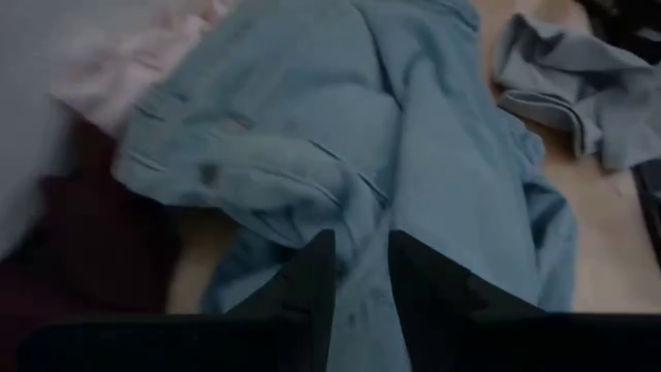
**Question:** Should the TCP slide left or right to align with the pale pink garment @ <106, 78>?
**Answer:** left

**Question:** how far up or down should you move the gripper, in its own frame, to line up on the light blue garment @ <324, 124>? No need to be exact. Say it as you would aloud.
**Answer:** up one inch

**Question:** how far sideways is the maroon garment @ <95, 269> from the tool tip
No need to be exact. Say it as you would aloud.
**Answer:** left five inches

